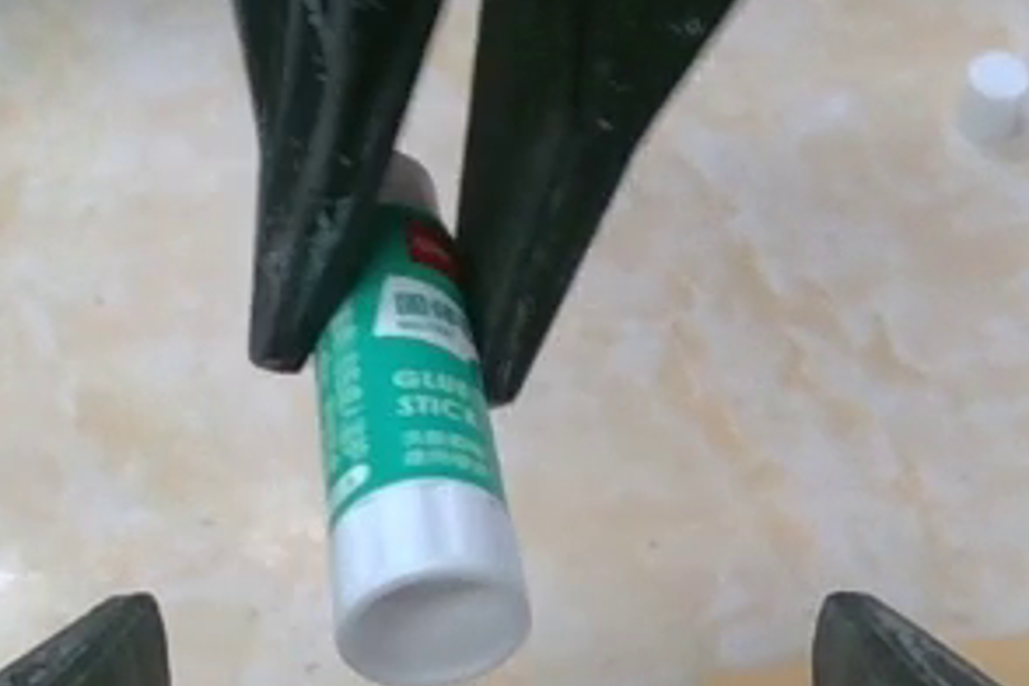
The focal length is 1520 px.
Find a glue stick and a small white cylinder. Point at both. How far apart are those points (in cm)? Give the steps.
Glue stick: at (425, 554), depth ≈ 14.6 cm
Small white cylinder: at (992, 103), depth ≈ 46.8 cm
Difference across the image ≈ 19.0 cm
Depth difference = 46.8 - 14.6 = 32.2 cm
Distance = sqrt(difference across the image^2 + depth difference^2) = sqrt(19.0^2 + 32.2^2) = 37.4 cm
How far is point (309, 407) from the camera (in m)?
0.43
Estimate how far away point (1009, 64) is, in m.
0.47
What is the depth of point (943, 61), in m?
0.50
